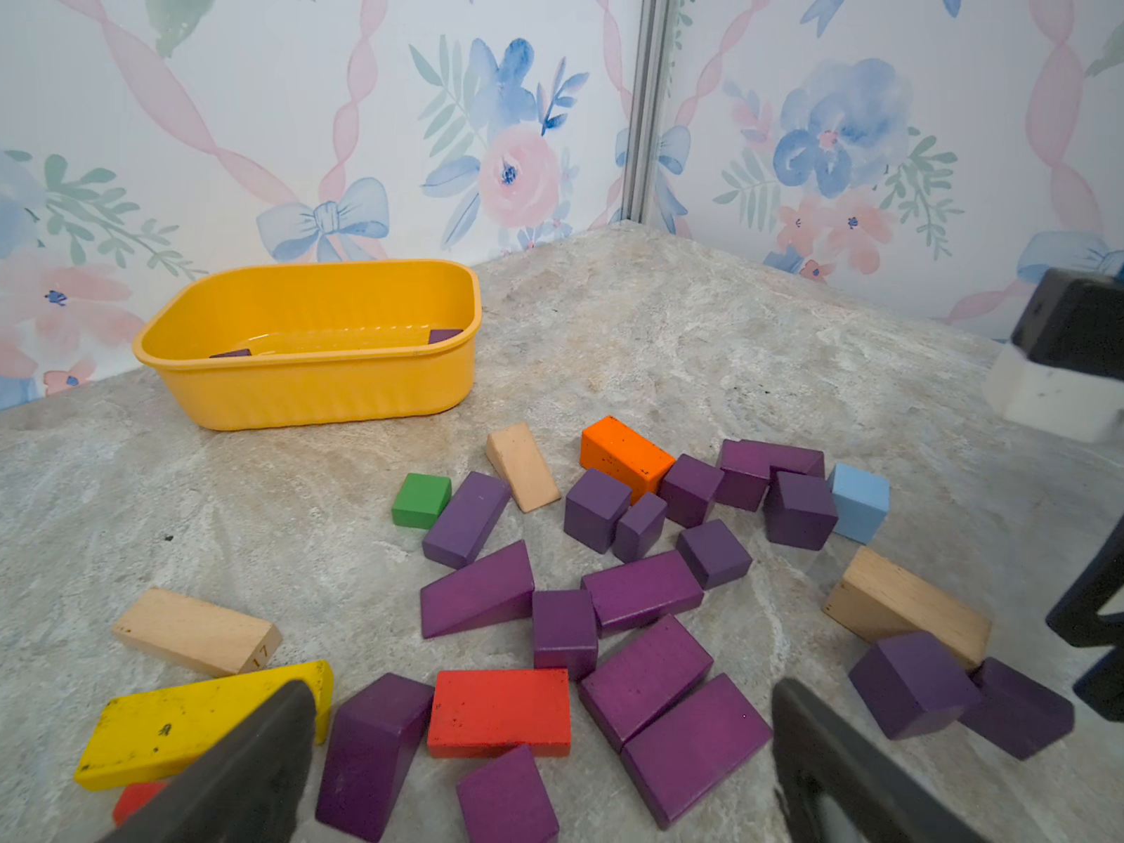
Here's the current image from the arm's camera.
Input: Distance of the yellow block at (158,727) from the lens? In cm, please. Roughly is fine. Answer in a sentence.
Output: The camera sees the yellow block at (158,727) at a depth of 20 centimetres.
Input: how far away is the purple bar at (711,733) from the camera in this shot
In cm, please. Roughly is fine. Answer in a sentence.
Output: Measured from the camera, the purple bar at (711,733) is 20 centimetres away.
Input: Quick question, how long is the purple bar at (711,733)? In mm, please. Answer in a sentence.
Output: End to end, the purple bar at (711,733) spans about 60 millimetres.
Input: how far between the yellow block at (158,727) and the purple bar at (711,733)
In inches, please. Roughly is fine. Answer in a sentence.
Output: The Euclidean distance from the yellow block at (158,727) to the purple bar at (711,733) measures 9 inches.
